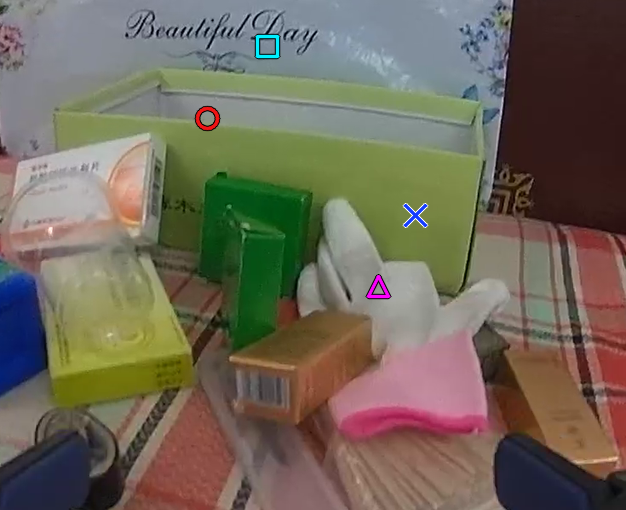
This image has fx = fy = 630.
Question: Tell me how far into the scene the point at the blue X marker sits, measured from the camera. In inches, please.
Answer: 14.1

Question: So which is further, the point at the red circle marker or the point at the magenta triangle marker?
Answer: point at the red circle marker

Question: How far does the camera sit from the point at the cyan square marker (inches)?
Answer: 19.9

